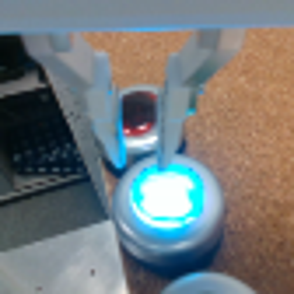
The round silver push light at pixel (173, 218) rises 4.6 centimeters from the table.
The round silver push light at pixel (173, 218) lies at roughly 20.1 centimeters from the camera.
